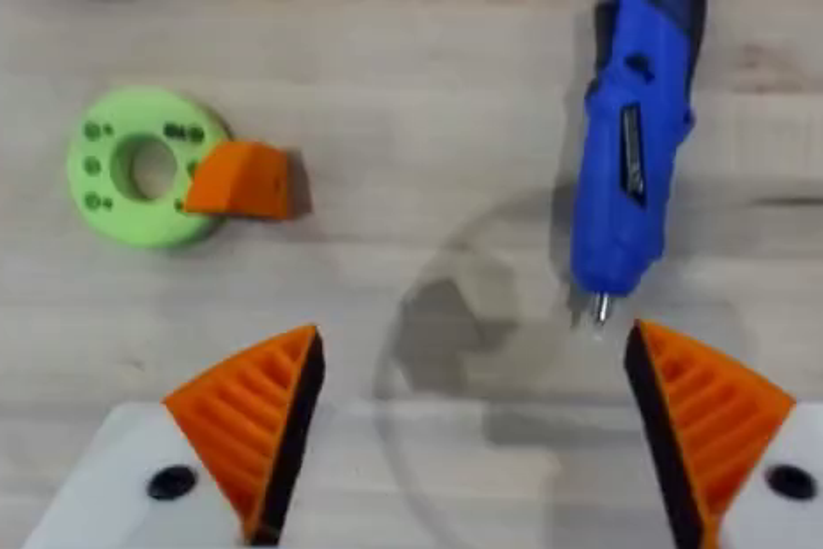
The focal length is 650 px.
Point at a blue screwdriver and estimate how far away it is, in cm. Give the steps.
Pixel: (646, 29)
Edges: (585, 155), (673, 165)
Size in the image = √((673 - 585)² + (165 - 155)²) = 89 px
Physical size ≈ 4.3 cm
Depth = focal length · physical size / size in the image = 650 · 4.3 / 89 = 31.4 cm
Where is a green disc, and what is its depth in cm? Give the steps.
Pixel: (140, 115)
Edges: (135, 245), (155, 89)
Size in the image = √((155 - 135)² + (245 - 89)²) = 157 px
Physical size ≈ 8.5 cm
Depth = focal length · physical size / size in the image = 650 · 8.5 / 157 = 35.2 cm
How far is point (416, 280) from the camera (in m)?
0.37
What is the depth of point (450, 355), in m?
0.37
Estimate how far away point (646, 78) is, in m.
0.32
